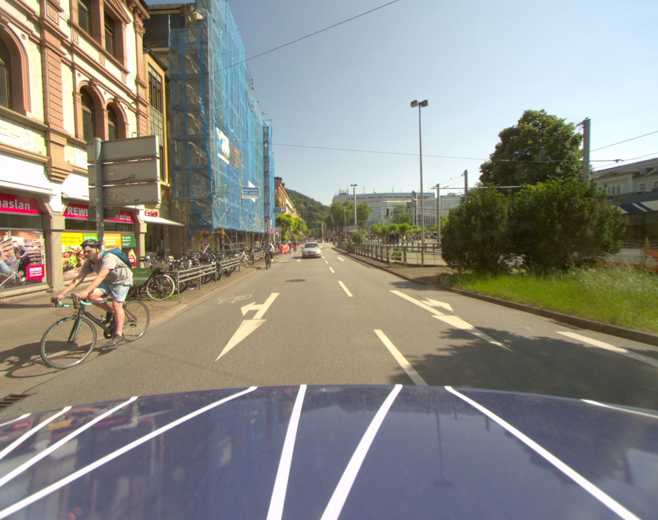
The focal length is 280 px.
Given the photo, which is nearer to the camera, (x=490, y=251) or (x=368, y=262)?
(x=490, y=251)

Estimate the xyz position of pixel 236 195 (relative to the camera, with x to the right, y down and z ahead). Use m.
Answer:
(-7.88, -5.45, 22.81)

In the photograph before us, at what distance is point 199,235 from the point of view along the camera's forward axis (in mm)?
19907

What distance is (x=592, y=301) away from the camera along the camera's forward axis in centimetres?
617

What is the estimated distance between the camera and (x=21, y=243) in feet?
24.4

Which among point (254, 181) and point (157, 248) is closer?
point (157, 248)

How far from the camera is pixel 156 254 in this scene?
55.0ft

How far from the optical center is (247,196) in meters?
24.6

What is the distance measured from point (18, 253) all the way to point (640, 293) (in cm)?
1501

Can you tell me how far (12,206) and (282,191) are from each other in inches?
2807

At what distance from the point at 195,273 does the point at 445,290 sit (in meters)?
8.13

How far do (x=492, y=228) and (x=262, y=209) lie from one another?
2893cm

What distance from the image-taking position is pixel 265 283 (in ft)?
38.3

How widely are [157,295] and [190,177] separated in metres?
13.1

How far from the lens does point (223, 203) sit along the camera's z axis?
19.6 metres

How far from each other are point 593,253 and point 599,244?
318 millimetres

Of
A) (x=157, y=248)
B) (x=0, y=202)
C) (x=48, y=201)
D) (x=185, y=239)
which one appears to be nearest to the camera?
(x=0, y=202)

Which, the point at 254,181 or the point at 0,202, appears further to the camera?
the point at 254,181

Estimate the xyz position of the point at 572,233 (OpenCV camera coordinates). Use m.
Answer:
(6.90, -0.80, 8.74)

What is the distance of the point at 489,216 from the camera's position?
950 cm

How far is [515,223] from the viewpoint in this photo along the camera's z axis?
30.9 feet

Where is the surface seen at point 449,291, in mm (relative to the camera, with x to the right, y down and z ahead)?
(3567, 915, 8993)

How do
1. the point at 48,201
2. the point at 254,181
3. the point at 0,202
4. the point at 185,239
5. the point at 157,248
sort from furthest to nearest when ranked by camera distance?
the point at 254,181 → the point at 185,239 → the point at 157,248 → the point at 48,201 → the point at 0,202
